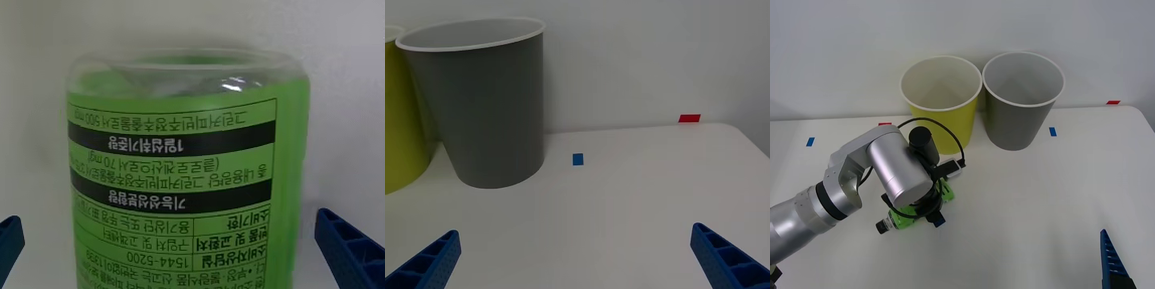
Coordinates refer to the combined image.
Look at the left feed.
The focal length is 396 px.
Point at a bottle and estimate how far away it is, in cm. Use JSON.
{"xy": [184, 231], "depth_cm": 8.4}
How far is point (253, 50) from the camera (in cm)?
13.3
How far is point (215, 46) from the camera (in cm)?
13.5
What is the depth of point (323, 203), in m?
0.14
